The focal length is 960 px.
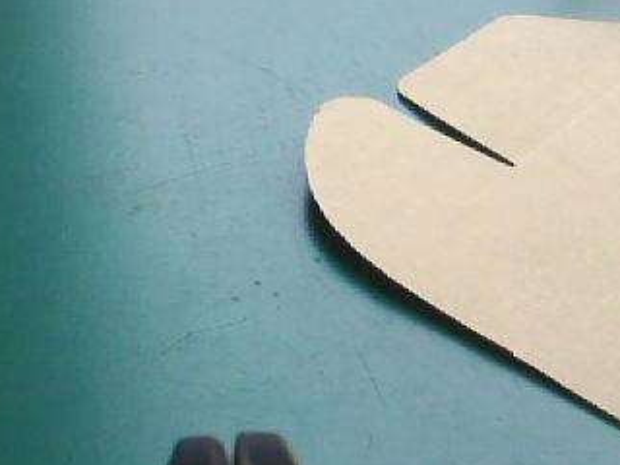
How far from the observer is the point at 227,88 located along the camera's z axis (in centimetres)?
51.8

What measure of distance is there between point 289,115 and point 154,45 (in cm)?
11.0

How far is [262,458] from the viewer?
0.108 metres

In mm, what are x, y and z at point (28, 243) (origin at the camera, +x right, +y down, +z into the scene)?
(-123, 5, 410)

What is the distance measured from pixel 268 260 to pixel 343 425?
94 mm

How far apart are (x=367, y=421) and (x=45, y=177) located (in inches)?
8.07

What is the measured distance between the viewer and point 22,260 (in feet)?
1.312

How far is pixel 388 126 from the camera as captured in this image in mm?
487

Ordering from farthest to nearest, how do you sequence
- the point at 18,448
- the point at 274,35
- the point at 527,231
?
1. the point at 274,35
2. the point at 527,231
3. the point at 18,448

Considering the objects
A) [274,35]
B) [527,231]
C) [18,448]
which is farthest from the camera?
[274,35]

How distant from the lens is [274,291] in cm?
39.0

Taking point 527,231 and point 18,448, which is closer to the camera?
point 18,448

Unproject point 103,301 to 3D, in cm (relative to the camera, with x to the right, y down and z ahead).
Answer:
(-8.3, 2.8, 38.1)

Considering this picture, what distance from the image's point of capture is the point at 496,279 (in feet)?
1.307

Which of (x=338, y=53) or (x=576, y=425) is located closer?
(x=576, y=425)

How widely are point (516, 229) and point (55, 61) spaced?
0.909 ft

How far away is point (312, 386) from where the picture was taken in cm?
35.0

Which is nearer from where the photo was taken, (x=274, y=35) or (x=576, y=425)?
(x=576, y=425)

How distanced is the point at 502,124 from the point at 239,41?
0.164 meters

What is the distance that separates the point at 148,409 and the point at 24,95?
23.9 cm

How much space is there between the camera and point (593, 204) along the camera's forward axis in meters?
0.441

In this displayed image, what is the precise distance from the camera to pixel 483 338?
0.372 meters

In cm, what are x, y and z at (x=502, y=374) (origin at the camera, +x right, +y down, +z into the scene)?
(7.0, 5.2, 35.8)
